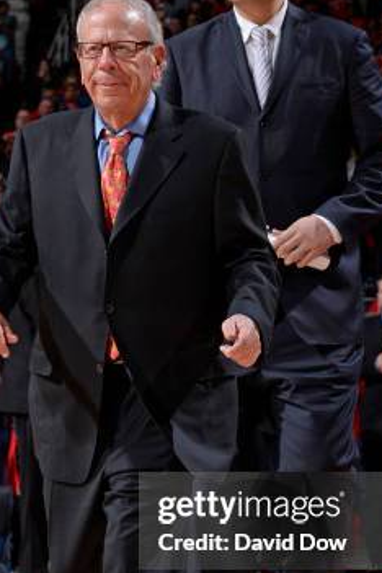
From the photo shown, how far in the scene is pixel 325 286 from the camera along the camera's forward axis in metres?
4.92

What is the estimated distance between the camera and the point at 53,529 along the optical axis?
12.8 feet

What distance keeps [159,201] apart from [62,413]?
0.54m

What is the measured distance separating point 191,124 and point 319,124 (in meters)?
1.00

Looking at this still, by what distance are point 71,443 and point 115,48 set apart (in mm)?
925

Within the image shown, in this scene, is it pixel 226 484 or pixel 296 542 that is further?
pixel 296 542

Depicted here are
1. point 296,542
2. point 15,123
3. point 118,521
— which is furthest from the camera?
point 15,123

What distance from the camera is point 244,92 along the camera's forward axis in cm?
502

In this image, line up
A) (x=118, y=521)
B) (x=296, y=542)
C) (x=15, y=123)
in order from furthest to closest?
(x=15, y=123)
(x=296, y=542)
(x=118, y=521)

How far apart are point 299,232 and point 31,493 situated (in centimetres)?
456

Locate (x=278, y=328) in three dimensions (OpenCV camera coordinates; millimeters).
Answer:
(256, 124, 4886)

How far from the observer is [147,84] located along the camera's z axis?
13.2 feet

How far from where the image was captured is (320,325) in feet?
16.0

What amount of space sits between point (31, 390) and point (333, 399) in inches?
47.9

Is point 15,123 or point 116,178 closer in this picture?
point 116,178

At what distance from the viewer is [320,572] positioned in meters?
4.91

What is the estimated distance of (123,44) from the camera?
3.92 m

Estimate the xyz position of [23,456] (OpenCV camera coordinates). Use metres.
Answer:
(-0.93, 0.95, 9.30)

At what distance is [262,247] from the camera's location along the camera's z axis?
3.97 metres

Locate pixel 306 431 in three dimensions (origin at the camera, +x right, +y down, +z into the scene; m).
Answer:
(0.34, 0.43, 4.87)

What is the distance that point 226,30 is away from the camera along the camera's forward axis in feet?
16.8

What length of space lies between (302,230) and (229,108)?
1.70ft

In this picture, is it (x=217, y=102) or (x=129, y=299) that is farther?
(x=217, y=102)
